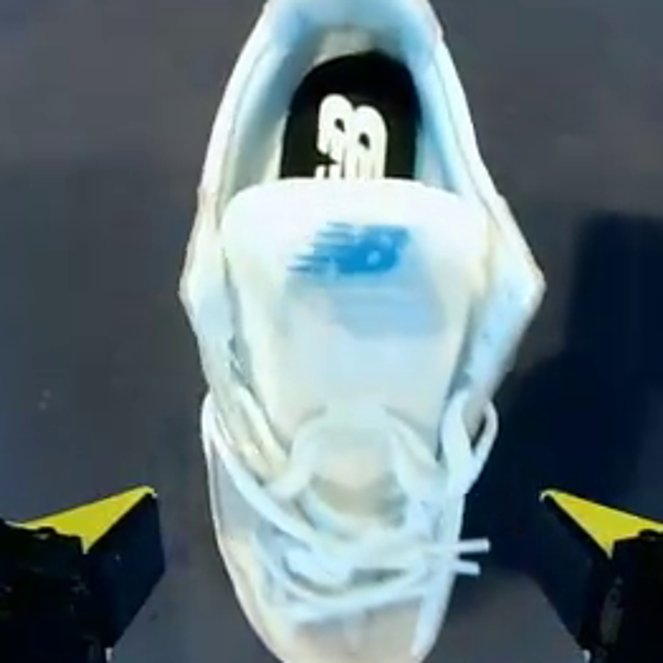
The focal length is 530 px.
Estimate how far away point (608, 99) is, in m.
0.259
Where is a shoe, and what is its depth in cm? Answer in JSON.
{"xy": [353, 342], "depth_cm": 14.2}
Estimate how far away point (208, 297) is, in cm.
14.2
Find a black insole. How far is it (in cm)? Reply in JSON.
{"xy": [347, 127], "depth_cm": 20.4}
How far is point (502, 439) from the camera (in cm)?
24.4
